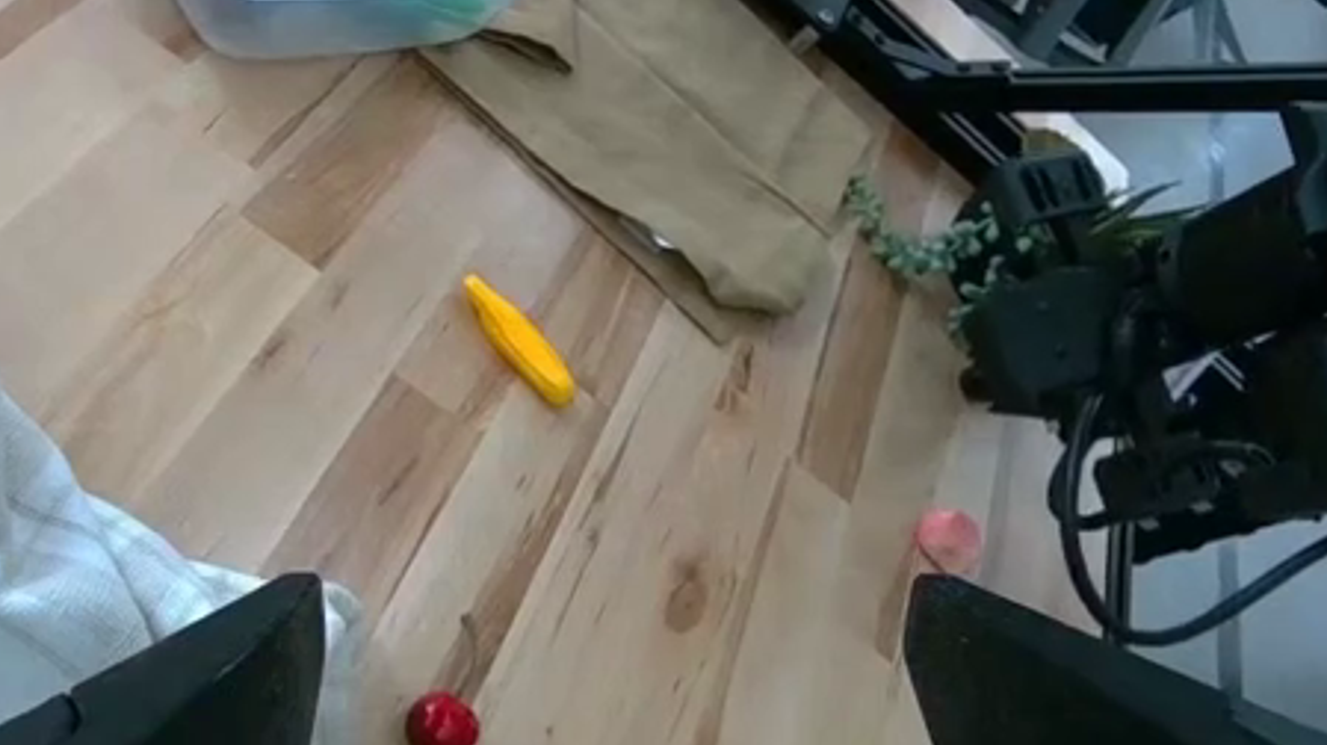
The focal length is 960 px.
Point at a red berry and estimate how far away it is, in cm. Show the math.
Position in the image: (441, 719)
Endpoints: (408, 741), (471, 710)
Size in pixels = sqrt((471 - 408)^2 + (741 - 710)^2) = 70 px
Physical size ≈ 2.3 cm
Distance = focal length * physical size / size in pixels = 960 * 2.3 / 70 = 31.5 cm
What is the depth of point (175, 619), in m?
0.263
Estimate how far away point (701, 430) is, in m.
0.443
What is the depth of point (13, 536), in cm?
24.3
